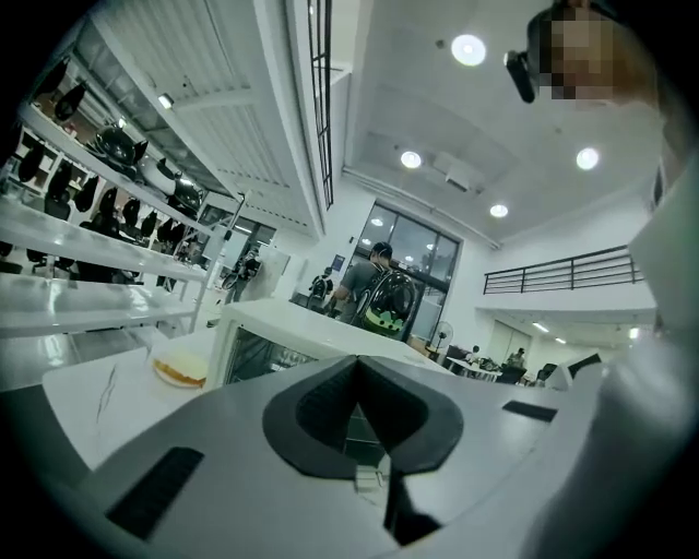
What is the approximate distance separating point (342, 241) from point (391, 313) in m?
3.876

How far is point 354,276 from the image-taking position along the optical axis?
52.73 inches

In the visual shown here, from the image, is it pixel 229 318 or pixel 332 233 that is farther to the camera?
pixel 332 233

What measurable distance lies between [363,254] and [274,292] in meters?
2.615

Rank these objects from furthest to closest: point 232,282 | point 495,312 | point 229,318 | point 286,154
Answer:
point 495,312, point 232,282, point 286,154, point 229,318

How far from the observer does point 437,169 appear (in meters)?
3.706

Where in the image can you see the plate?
(180,368)

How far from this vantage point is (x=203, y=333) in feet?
1.561

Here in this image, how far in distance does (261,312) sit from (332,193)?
183.47 inches

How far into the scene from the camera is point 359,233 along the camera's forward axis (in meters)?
4.679

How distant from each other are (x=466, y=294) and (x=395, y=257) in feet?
8.501

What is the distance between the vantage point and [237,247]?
4282 mm

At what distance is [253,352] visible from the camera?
0.294 meters

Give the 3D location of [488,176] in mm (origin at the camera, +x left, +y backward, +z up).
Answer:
(-3544, -3165, 2657)

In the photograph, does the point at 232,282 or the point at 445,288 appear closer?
the point at 232,282

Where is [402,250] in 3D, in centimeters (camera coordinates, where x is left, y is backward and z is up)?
(-153.7, -494.7, 84.8)

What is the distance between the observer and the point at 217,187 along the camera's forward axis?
3.735 feet

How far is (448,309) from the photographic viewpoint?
448.5 cm
